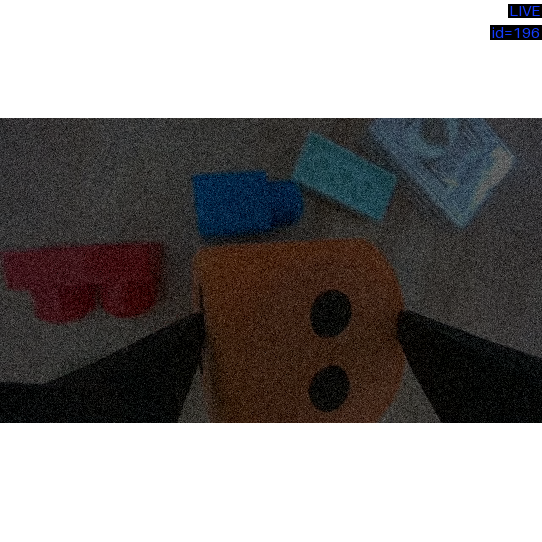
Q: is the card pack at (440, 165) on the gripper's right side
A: Yes
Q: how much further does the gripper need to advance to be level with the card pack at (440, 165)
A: 93 mm
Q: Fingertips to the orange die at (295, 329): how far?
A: 12 mm
